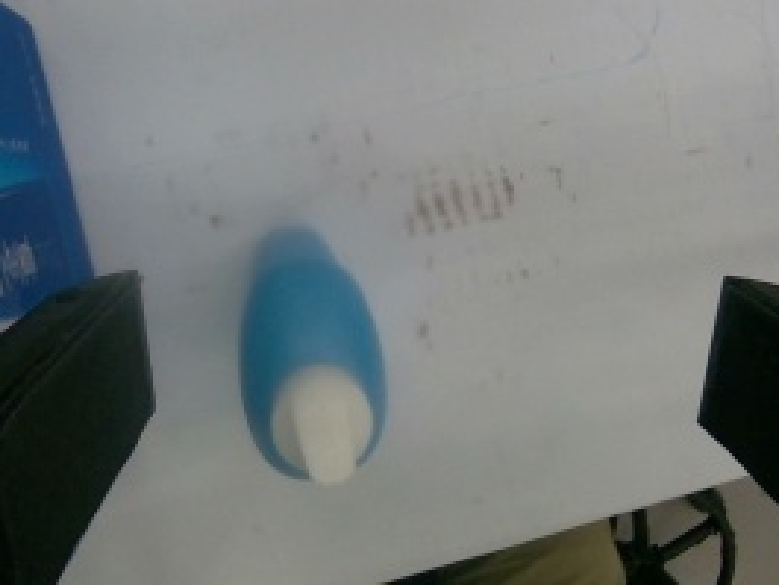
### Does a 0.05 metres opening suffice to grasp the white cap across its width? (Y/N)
Y

